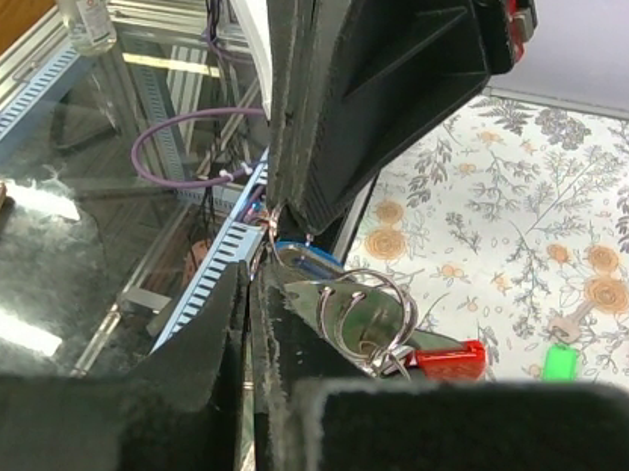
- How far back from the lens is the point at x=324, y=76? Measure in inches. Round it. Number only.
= 6
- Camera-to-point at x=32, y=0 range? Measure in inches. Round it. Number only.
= 83
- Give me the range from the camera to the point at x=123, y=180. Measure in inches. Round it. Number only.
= 26
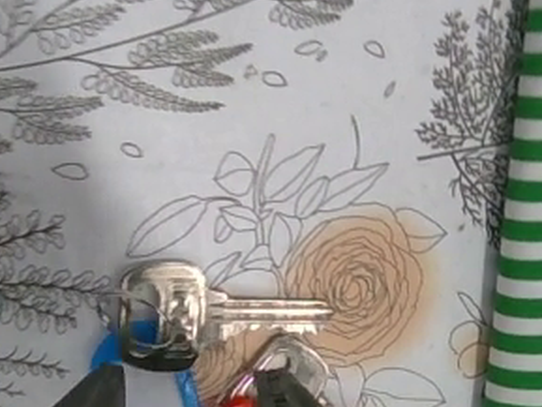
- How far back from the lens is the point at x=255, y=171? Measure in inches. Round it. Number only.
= 6
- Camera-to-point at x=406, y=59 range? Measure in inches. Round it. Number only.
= 7
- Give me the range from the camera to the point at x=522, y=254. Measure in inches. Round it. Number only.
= 7
